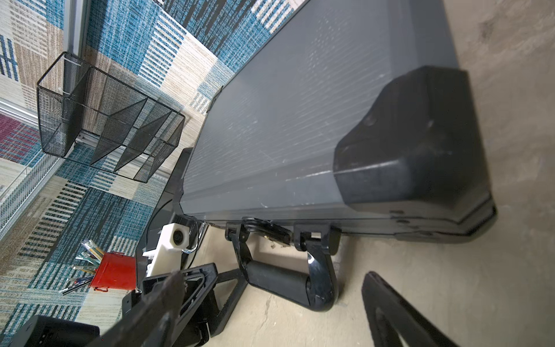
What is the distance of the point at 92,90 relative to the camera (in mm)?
584

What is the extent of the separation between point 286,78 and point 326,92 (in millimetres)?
63

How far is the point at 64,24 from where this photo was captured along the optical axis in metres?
0.439

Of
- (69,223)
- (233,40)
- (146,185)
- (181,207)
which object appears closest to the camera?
(181,207)

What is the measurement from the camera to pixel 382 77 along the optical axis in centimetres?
9.2

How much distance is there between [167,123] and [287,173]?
686mm

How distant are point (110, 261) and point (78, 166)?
40.6 cm

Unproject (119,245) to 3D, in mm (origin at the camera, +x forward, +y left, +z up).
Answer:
(757, 601, -268)

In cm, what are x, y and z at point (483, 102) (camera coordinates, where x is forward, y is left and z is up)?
(14.5, -15.5, 4.8)

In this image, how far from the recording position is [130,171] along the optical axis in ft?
2.641

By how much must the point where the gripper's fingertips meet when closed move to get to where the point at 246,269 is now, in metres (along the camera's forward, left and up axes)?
(0.125, 0.032, -0.052)

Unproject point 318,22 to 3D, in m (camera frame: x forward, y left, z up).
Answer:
(0.169, -0.039, 0.121)

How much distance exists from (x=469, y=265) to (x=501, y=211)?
0.036m

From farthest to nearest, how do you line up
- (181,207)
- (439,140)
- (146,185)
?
1. (146,185)
2. (181,207)
3. (439,140)

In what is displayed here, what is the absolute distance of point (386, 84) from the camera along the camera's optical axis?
0.090m

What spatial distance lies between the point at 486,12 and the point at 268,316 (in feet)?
1.106

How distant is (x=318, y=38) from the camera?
157 millimetres

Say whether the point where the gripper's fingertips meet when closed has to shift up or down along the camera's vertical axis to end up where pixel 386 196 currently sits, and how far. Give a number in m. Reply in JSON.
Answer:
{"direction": "up", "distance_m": 0.042}

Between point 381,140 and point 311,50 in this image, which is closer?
point 381,140

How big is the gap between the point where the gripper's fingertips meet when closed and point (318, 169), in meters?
0.056

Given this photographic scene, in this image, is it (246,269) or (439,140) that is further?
(246,269)

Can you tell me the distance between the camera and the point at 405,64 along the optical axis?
0.086m

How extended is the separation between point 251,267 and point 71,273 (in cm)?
81.1

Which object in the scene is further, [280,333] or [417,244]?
[280,333]

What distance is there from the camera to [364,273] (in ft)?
0.527

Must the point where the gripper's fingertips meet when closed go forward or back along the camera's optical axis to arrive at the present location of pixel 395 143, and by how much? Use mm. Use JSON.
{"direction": "back", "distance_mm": 27}

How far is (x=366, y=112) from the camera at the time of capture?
9.1 centimetres
